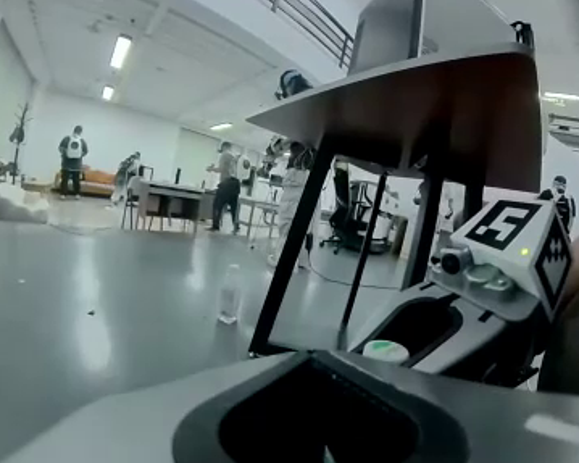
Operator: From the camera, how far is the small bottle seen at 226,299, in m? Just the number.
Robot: 0.944
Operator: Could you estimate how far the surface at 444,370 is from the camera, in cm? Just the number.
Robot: 13.4
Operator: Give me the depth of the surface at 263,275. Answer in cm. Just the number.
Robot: 171.1
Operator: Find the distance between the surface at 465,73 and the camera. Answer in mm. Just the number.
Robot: 229
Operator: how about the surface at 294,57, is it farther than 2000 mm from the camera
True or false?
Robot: True
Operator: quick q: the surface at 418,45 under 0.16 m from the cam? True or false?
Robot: False
